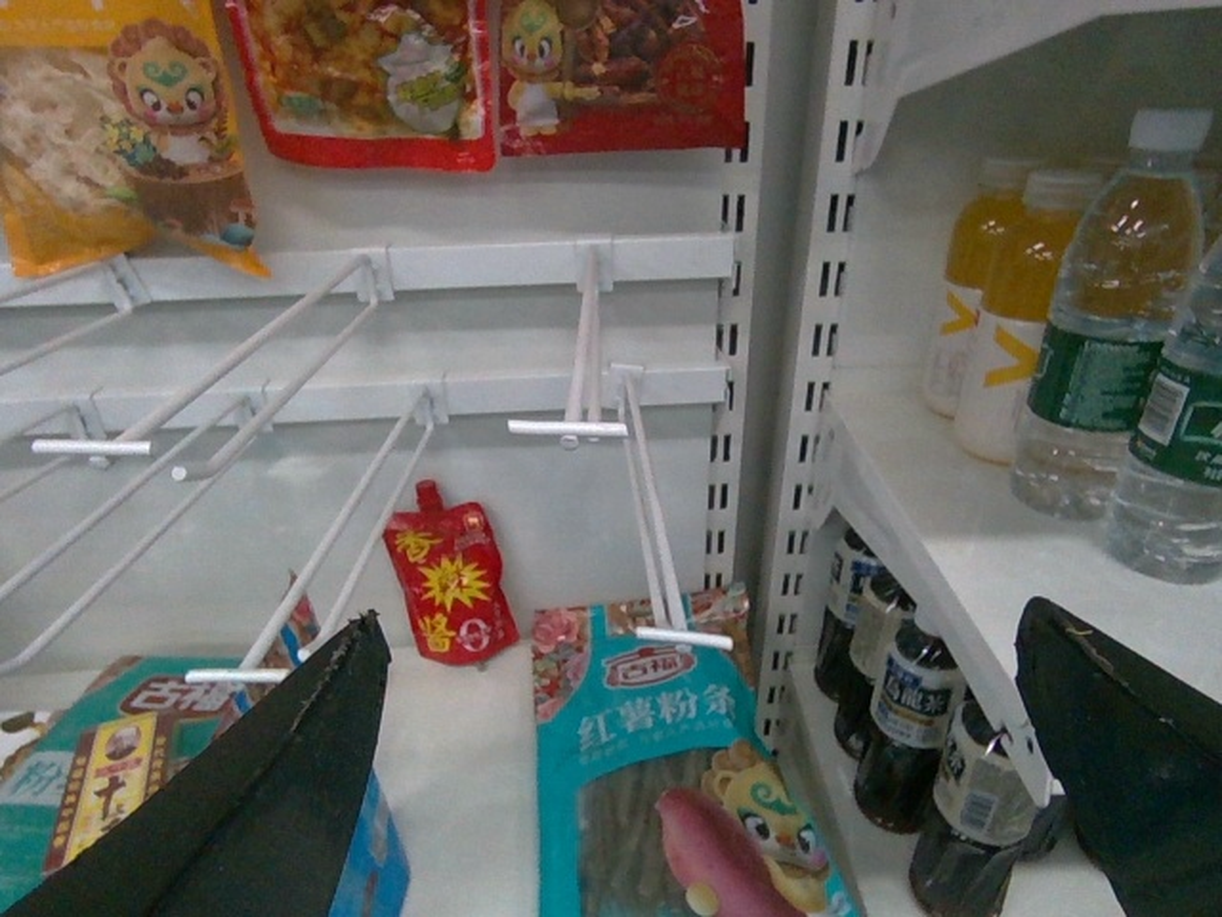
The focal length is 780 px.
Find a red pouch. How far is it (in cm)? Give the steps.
Pixel: (443, 549)
Opposite edges: (403, 586), (499, 556)
Apparent size = √((499 − 403)² + (586 − 556)²) = 101 px
Actual size ≈ 8.9 cm
Distance = focal length × actual size / apparent size = 780 × 8.9 / 101 = 68.7 cm
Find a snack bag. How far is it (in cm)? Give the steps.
Pixel: (363, 85)
Opposite edges: (249, 85), (489, 85)
Apparent size = 489 − 249 = 240 px
Actual size ≈ 14.1 cm
Distance = focal length × actual size / apparent size = 780 × 14.1 / 240 = 45.8 cm
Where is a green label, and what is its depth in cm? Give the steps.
Pixel: (1093, 381)
Opposite edges: (1085, 430), (1100, 338)
Apparent size = √((1100 − 1085)² + (430 − 338)²) = 93 px
Actual size ≈ 5.2 cm
Distance = focal length × actual size / apparent size = 780 × 5.2 / 93 = 43.6 cm
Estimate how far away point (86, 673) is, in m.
0.70
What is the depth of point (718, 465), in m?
0.67
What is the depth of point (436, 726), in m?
0.64
